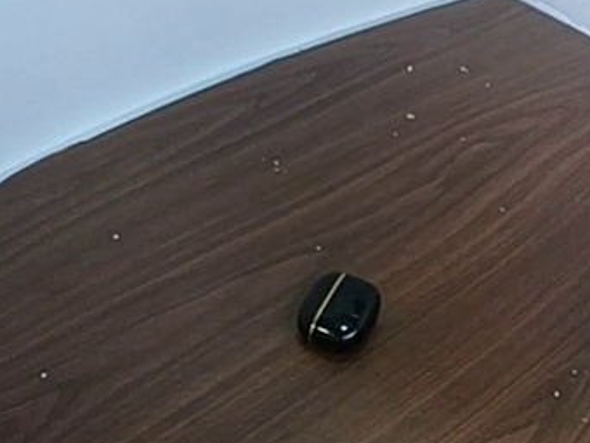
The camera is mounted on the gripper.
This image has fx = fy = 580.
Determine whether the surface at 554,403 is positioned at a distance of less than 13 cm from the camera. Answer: Nope
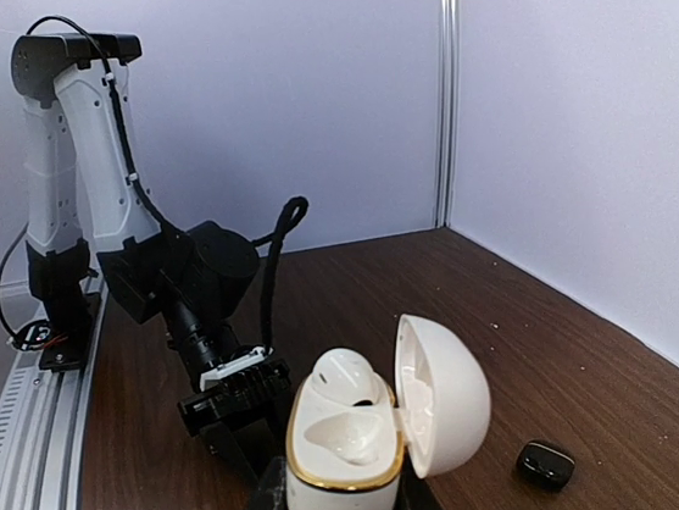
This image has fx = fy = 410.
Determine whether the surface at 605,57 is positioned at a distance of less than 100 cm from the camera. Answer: Yep
